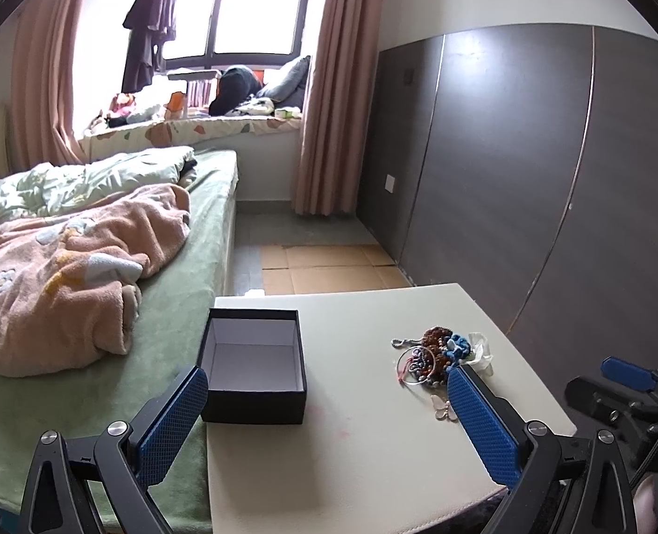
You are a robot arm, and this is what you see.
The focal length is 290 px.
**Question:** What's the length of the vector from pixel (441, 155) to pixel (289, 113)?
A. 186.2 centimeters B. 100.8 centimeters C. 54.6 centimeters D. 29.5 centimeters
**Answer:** B.

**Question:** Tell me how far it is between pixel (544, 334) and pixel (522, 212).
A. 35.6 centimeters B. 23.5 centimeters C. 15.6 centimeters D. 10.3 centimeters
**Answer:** A.

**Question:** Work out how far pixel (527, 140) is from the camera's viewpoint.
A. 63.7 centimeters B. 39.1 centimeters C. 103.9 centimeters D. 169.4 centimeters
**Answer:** A.

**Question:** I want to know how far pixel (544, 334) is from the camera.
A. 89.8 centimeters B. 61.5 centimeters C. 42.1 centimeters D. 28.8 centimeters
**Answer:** B.

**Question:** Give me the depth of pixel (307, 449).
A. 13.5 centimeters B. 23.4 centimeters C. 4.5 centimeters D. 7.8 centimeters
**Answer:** B.

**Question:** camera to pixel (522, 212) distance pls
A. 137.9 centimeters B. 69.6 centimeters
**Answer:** B.

